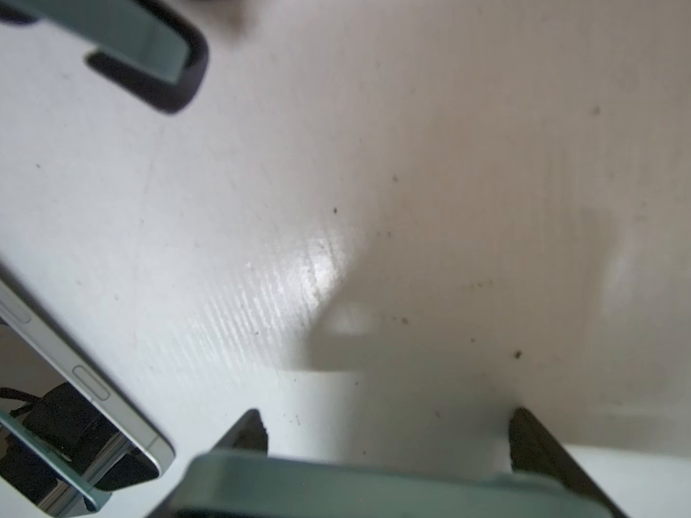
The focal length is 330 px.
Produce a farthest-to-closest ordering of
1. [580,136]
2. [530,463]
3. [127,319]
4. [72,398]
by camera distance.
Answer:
1. [72,398]
2. [127,319]
3. [530,463]
4. [580,136]

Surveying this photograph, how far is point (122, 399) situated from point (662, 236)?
200 millimetres

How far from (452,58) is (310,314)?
74mm

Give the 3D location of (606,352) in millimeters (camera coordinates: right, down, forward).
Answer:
(66, 22, 74)

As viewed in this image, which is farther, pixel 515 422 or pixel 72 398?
pixel 72 398

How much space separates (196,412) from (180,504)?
87 mm

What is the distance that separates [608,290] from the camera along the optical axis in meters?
0.068

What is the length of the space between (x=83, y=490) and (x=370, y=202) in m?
0.230

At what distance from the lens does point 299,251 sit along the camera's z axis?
94 mm

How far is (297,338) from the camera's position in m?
0.109

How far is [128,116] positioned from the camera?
95 mm

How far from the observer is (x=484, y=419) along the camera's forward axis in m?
0.095

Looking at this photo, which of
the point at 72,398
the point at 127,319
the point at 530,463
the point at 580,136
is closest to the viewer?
the point at 580,136

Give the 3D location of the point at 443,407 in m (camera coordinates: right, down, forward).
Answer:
(0.031, 0.043, 0.099)

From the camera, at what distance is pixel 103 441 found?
0.168 m

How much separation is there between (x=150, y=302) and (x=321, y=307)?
0.067m

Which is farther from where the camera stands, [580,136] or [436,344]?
[436,344]

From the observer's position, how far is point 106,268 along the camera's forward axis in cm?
12.6

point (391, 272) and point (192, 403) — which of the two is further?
point (192, 403)

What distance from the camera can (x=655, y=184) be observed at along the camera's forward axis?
0.187 feet

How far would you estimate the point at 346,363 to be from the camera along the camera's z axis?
0.345 feet

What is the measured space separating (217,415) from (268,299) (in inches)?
2.65

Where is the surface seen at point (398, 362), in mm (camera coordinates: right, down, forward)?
(17, 29, 98)
